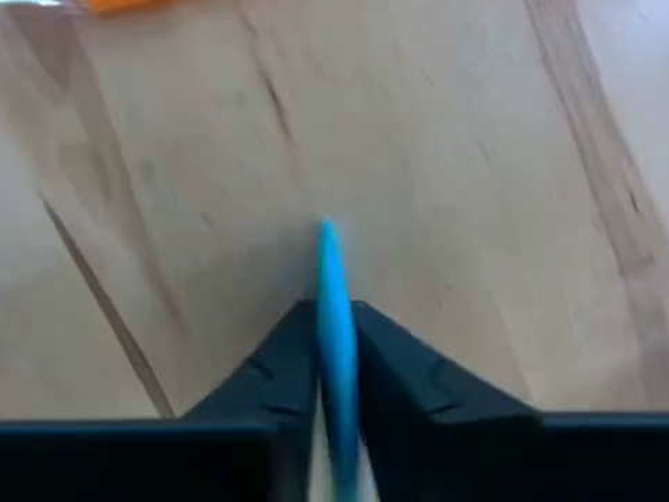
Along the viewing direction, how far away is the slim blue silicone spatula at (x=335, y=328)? around 8.4 cm
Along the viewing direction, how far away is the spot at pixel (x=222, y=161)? around 8.1 cm
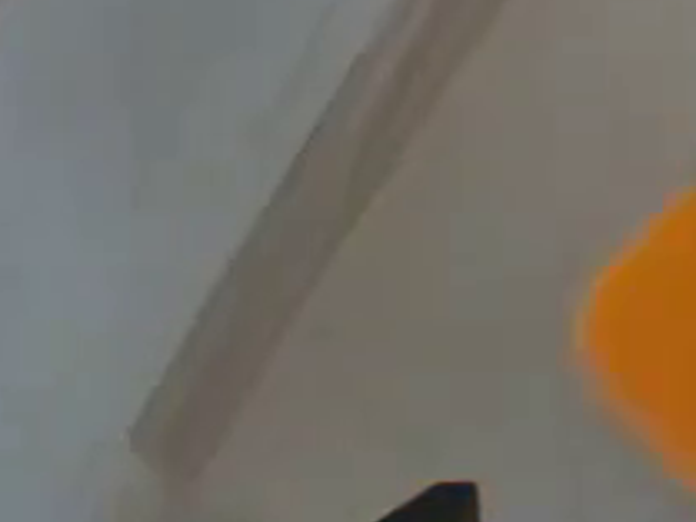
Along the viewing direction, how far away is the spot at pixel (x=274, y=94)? around 14.9 cm
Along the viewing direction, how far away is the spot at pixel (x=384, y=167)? around 14.5 cm
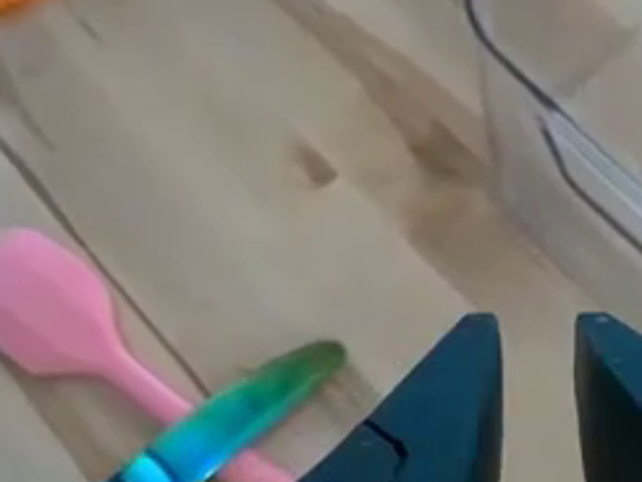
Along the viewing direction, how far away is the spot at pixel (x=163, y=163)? around 33.9 cm
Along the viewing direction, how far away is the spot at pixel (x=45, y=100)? around 35.8 cm
